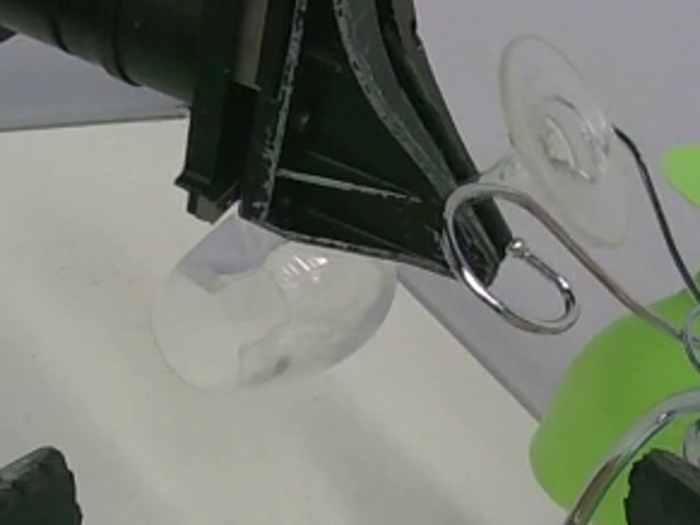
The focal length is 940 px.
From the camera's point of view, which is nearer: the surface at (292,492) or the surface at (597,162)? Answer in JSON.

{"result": "surface at (597,162)"}

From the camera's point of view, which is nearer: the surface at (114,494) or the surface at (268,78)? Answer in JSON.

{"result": "surface at (268,78)"}

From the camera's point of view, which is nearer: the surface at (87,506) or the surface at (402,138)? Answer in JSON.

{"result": "surface at (402,138)"}

